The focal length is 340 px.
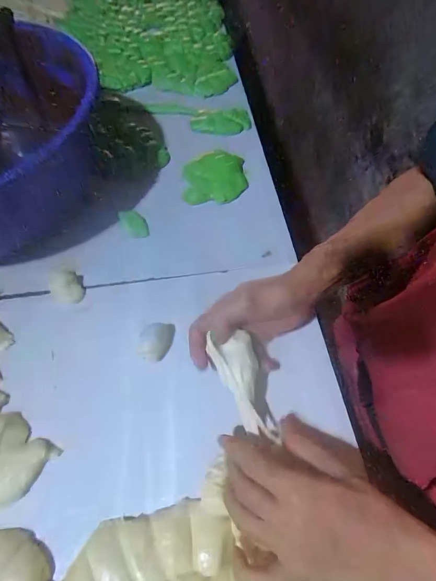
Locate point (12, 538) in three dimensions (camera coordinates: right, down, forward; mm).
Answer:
(-185, 223, 303)

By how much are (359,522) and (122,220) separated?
0.451 meters

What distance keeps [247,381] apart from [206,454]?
0.567ft

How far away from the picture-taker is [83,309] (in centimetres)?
44.1

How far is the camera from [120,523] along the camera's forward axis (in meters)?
0.307

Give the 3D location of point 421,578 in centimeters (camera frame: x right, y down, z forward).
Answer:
(13.6, 19.2, 22.5)

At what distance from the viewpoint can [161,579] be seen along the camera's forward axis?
0.903 ft

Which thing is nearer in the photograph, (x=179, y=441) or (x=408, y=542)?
(x=408, y=542)

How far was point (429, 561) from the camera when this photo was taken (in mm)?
229

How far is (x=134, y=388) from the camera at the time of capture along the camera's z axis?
0.456 metres

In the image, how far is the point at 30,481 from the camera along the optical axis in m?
0.326

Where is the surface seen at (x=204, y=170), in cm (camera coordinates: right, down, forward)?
(-2.2, -19.7, 55.3)

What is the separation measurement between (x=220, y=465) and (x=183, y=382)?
155 millimetres

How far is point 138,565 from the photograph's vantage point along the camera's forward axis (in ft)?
0.923

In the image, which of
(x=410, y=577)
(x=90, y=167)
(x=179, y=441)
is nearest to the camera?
(x=410, y=577)

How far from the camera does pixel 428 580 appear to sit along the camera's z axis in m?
0.224

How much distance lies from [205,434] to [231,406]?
0.050 meters

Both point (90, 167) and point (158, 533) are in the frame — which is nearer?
point (158, 533)

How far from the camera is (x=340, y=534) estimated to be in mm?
241

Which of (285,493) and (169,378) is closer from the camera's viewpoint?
(285,493)

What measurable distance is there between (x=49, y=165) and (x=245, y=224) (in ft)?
1.047

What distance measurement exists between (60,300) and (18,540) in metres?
0.250

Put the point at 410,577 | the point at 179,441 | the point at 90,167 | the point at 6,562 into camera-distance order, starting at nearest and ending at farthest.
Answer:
the point at 410,577 → the point at 6,562 → the point at 179,441 → the point at 90,167
